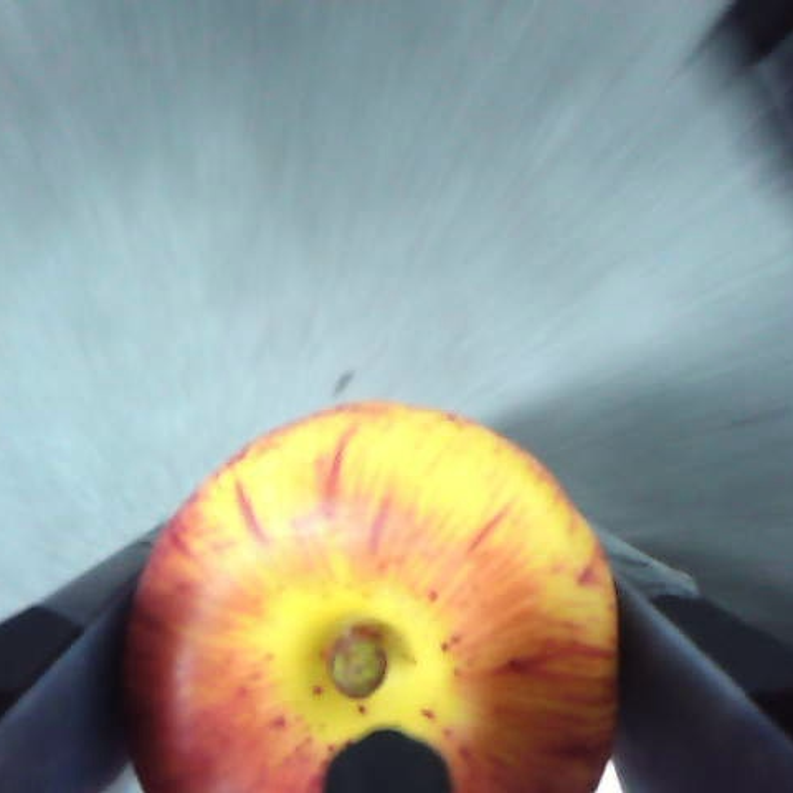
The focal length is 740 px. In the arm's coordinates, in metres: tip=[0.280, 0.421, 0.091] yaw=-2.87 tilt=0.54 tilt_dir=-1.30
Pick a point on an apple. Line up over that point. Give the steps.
Apple: at (369, 602)
Going straight down, the gripper lands at: (374, 538)
Offset right in the picture ≈ -0.002 m
Offset up in the picture ≈ -0.006 m
Picture right, in the arm's axes = (cos(yaw), sin(yaw)) = (cos(-2.87), sin(-2.87)) = (-0.963, -0.268)
Picture up, in the arm's axes = (-sin(yaw), cos(yaw)) = (0.268, -0.963)
Move = offset right · picture right + offset up · picture up = -0.002 · (-0.963, -0.268) + (-0.006) · (0.268, -0.963) = (0.000, 0.006) m
Target = tip + move = (0.280, 0.421) + (0.000, 0.006) = (0.280, 0.427) m
Distance to move = √(0.000² + 0.006²) = 0.006 m
Lined up before moving (within 0.02 m)? 0.006 < 0.02, so yes
